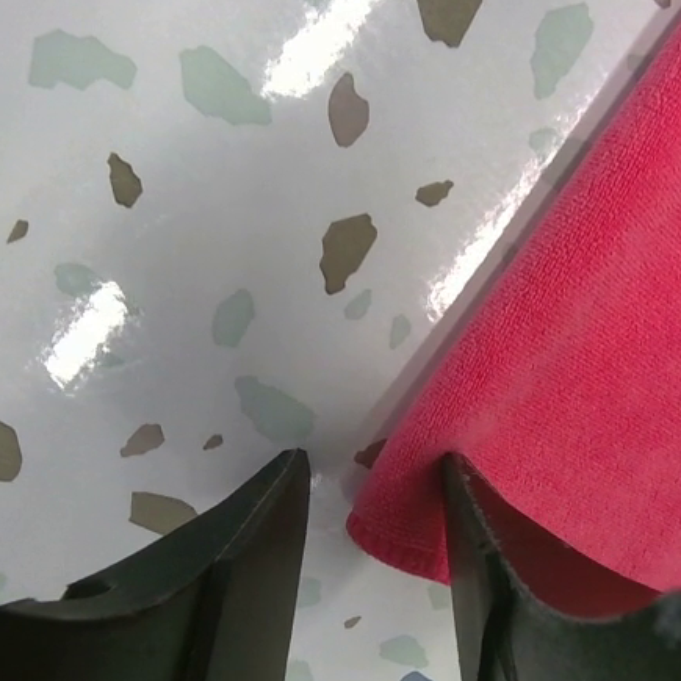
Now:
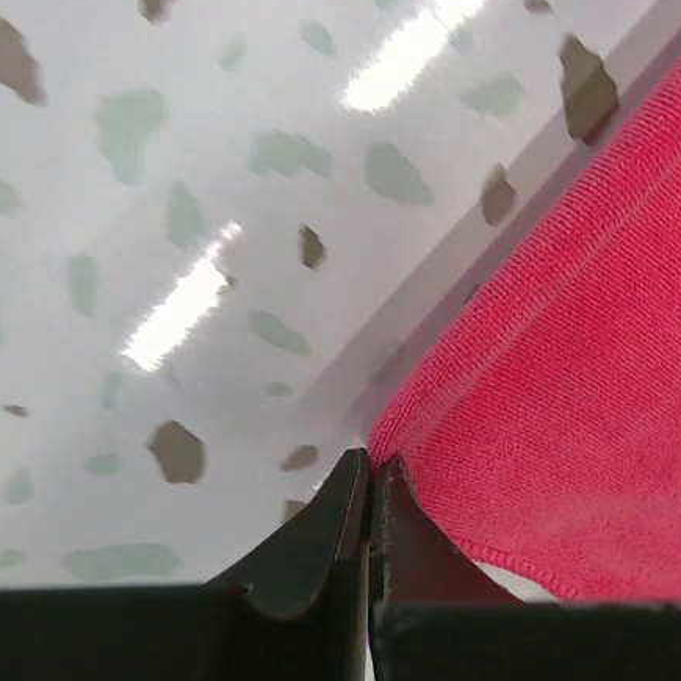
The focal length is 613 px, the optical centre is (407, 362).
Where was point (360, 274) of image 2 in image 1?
[192, 211]
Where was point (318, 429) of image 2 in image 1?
[162, 404]
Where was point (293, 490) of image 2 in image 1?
[137, 481]
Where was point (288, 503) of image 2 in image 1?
[135, 495]
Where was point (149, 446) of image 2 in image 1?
out of view
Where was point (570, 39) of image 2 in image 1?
out of view
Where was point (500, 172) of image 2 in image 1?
[350, 80]
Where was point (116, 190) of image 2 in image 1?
out of view
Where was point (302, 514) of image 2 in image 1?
on the gripper
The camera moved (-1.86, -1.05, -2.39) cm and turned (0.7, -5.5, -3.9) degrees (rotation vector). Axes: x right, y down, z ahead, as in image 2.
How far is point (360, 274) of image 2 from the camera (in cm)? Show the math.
In image 1: (192, 211)
Lens distortion: small
Without the rotation = (192, 211) rotated by (-0.7, 5.5, 3.9) degrees = (267, 211)
Shift in x = 267 - 360 = -93 px
Pixels from centre = 267 - 407 = -140 px
Depth = (focal length * move right - pixels from centre * move ahead) / shift = (613 * (-1.86) - (-140) * (-2.39)) / (-93) = (-1140.18 - 334.6) / (-93) = -1474.78 / (-93) = 15.9 cm
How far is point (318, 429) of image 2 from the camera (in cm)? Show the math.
In image 1: (162, 404)
Lens distortion: small
Without the rotation = (162, 404) rotated by (-0.7, 5.5, 3.9) degrees = (225, 396)
Shift in x = 225 - 318 = -93 px
Pixels from centre = 225 - 407 = -182 px
Depth = (focal length * move right - pixels from centre * move ahead) / shift = (613 * (-1.86) - (-182) * (-2.39)) / (-93) = (-1140.18 - 434.98) / (-93) = -1575.16 / (-93) = 16.9 cm
